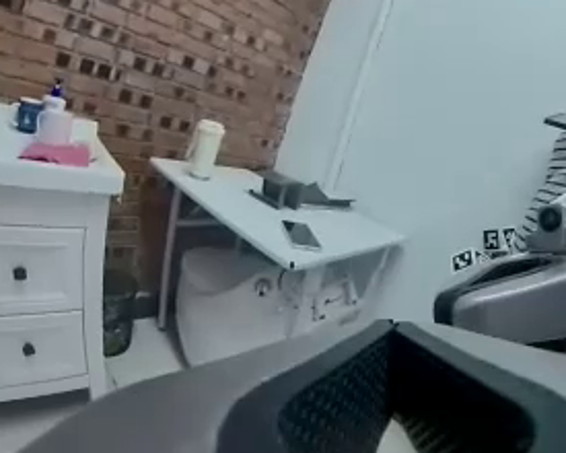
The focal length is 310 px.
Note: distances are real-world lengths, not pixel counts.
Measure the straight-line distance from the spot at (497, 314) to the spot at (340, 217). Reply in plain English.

Straight line: 1.14m.

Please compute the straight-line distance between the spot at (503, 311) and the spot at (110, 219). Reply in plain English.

~1.54m

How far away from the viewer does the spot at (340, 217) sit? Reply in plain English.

Maybe 1.25m.

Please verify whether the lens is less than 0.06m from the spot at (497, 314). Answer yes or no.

No.

